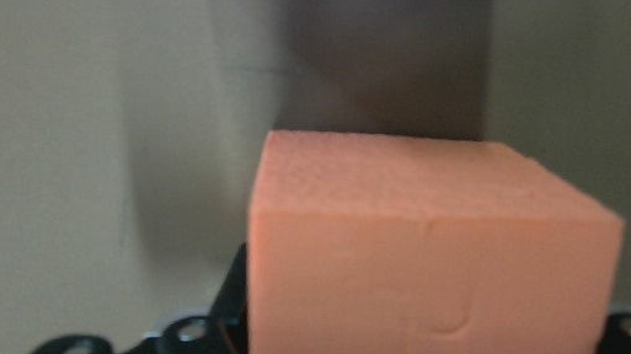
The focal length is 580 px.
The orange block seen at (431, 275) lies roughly 68 millimeters from the fingertips.
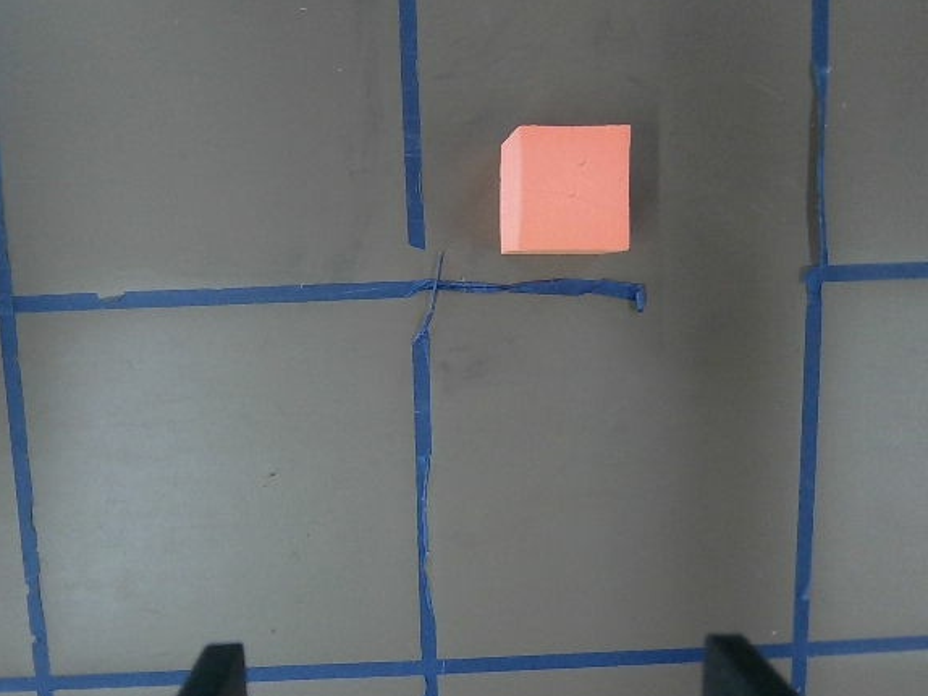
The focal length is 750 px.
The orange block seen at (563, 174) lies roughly 284 millimeters from the fingertips.
